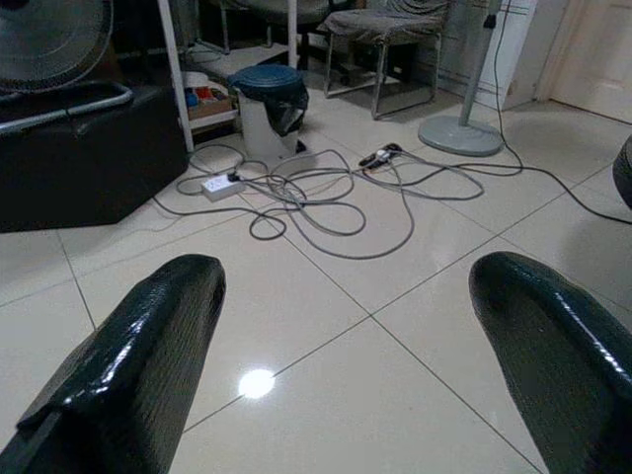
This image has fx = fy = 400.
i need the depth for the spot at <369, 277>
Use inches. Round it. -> 43 in
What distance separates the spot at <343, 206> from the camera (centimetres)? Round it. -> 135 cm
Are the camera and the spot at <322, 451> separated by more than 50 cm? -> yes
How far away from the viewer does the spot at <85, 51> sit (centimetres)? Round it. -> 108 cm
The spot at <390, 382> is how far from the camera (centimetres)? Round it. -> 85 cm
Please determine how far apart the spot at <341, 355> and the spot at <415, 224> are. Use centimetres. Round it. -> 54 cm
